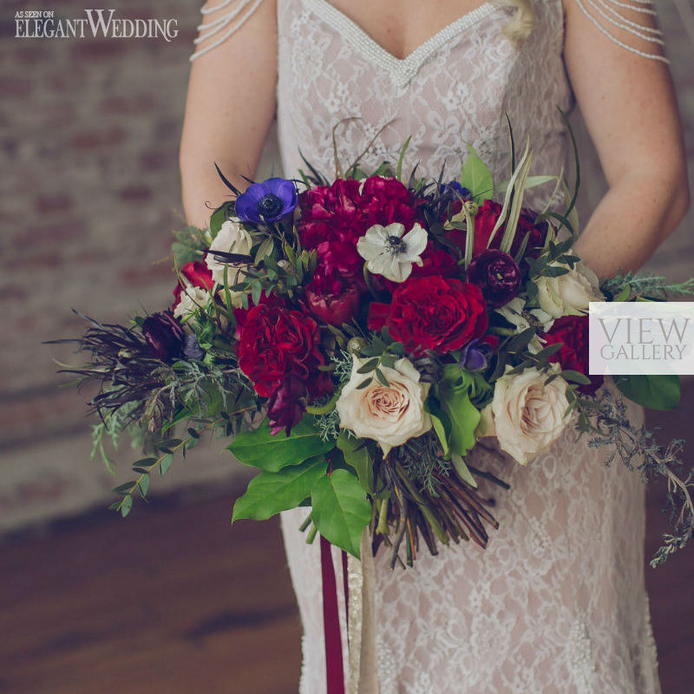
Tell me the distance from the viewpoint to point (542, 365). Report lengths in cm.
I'd estimate 106.7 cm.
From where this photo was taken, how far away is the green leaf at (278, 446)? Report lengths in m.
Its depth is about 1.116 m.
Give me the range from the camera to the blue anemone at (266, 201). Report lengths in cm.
Its depth is about 109.5 cm.
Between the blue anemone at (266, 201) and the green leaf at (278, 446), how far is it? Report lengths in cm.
It comes to 20.9 cm.
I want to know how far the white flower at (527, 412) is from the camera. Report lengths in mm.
1074 mm or so.
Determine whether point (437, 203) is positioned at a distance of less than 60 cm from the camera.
No.
